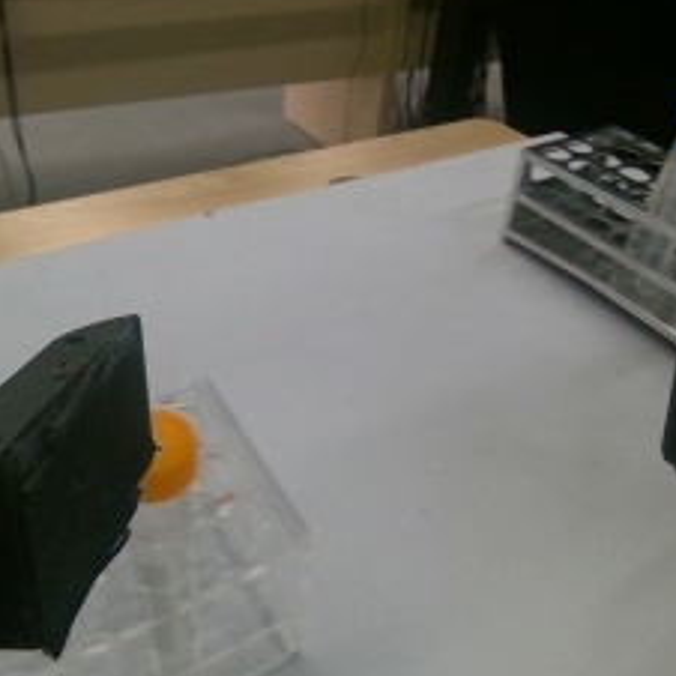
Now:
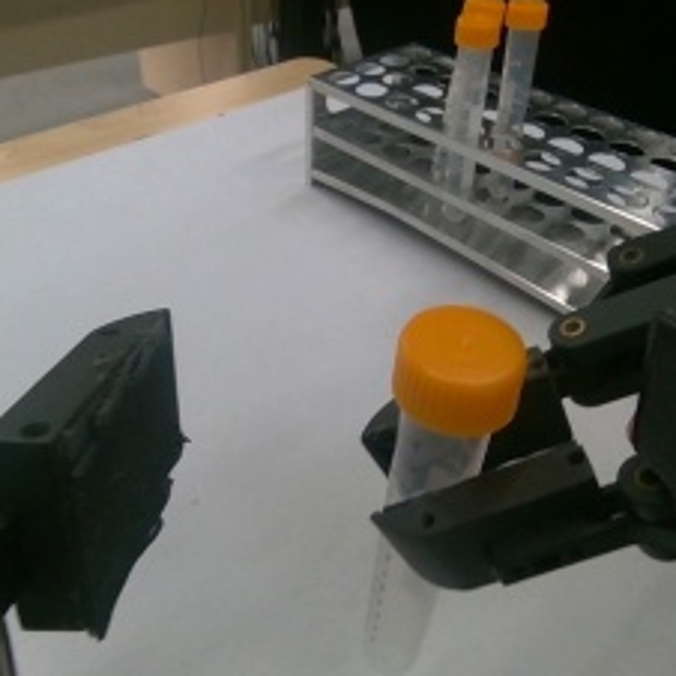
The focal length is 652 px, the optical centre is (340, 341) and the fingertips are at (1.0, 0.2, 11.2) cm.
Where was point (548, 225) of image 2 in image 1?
out of view
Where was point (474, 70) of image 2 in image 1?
out of view
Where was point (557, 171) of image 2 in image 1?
out of view
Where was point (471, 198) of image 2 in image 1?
[671, 277]
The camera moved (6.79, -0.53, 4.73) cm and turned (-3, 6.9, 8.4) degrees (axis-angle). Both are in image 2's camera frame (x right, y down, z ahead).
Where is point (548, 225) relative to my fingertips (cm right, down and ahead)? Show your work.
Same point in image 1: out of view, so can't triangulate
Depth ~ 33.2 cm
Right of the camera = (x - centre x) * depth / focal length = (548 - 340) * 33.2 / 652 = 10.6 cm
Down from the camera = (y - centre y) * depth / focal length = (225 - 341) * 33.2 / 652 = -5.9 cm
From the fingertips = (right, down, depth) - fingertips = (10.6, -5.9, 33.2) - (1.0, 0.2, 11.2) = (9.6, -6.1, 22.0) cm
Between the fingers? no
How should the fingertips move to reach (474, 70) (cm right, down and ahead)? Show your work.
Same point in image 1: out of view, so can't triangulate
Depth ~ 31.7 cm
Right of the camera = (x - centre x) * depth / focal length = (474 - 340) * 31.7 / 652 = 6.5 cm
Down from the camera = (y - centre y) * depth / focal length = (70 - 341) * 31.7 / 652 = -13.2 cm
From the fingertips = (right, down, depth) - fingertips = (6.5, -13.2, 31.7) - (1.0, 0.2, 11.2) = (5.5, -13.4, 20.5) cm
Between the fingers? no
